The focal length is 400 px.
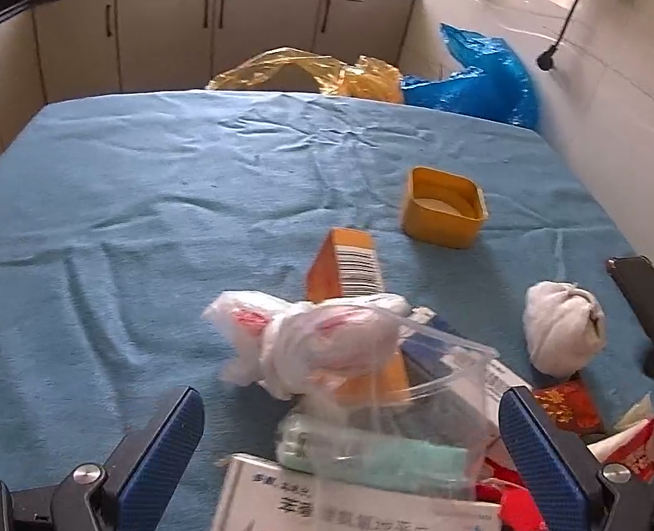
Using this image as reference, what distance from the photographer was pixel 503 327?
255 millimetres

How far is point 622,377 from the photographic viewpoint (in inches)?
9.34

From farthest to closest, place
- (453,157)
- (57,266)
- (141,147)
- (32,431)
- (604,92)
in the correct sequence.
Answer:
(604,92) > (453,157) > (141,147) > (57,266) > (32,431)

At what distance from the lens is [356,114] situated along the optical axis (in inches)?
17.25

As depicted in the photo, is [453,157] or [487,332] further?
[453,157]

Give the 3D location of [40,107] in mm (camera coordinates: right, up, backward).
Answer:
(-1148, 637, -1177)

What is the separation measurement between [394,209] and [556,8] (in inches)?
25.96

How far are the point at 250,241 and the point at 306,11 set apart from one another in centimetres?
128.5

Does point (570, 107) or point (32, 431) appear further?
point (570, 107)

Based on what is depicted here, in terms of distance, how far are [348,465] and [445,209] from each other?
24.5cm

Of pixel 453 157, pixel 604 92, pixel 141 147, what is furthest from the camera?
pixel 604 92

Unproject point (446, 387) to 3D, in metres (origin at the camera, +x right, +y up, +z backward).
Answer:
(0.056, -0.057, -0.173)

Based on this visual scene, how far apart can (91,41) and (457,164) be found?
4.692ft

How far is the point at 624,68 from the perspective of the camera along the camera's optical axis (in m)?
0.446

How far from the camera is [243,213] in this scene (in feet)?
0.960

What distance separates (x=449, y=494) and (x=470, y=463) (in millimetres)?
18

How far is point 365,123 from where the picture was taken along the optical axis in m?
0.426

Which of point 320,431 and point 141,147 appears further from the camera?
point 141,147

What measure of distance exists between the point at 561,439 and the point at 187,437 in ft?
0.322

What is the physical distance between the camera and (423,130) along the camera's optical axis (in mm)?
443

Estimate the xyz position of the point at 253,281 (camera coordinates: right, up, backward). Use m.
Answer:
(-0.047, -0.010, -0.250)

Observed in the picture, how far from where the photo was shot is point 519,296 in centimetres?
27.9

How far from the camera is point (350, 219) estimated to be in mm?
306
